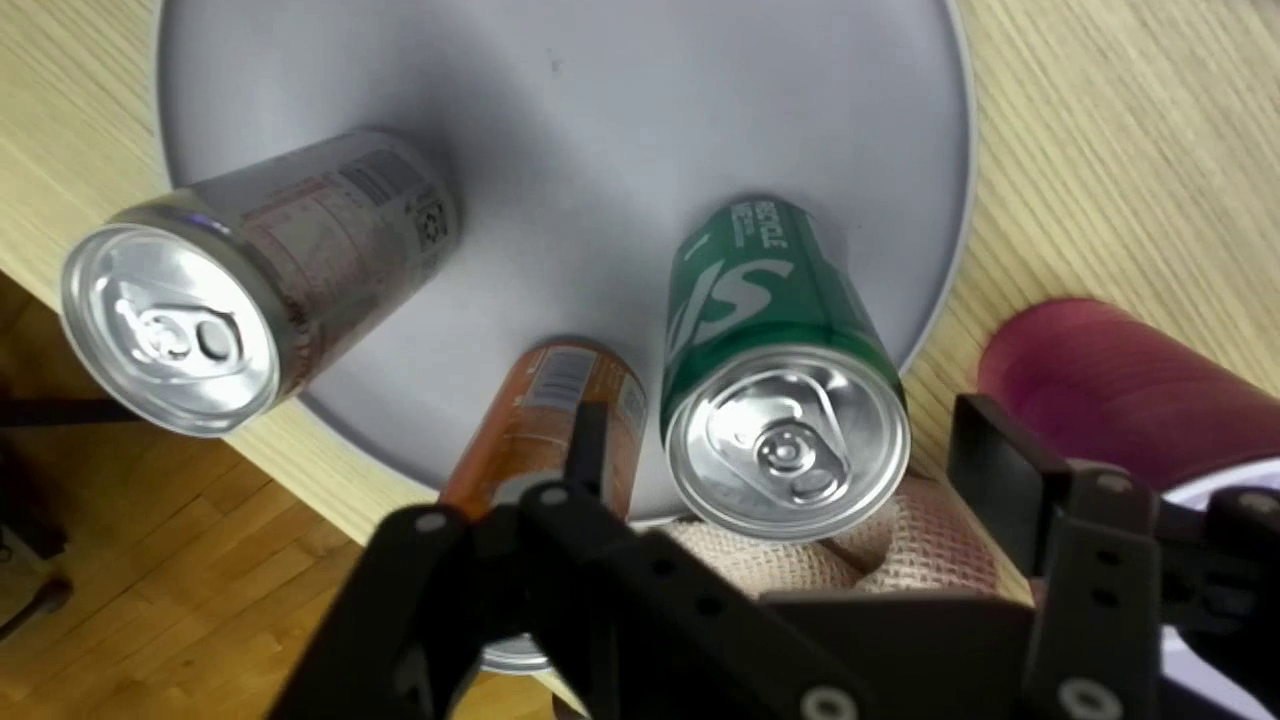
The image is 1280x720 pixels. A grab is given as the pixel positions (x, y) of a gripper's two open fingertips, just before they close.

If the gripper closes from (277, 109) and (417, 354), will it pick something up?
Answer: No

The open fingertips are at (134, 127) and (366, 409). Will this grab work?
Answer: Yes

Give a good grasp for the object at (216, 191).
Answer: [[144, 154], [347, 396]]

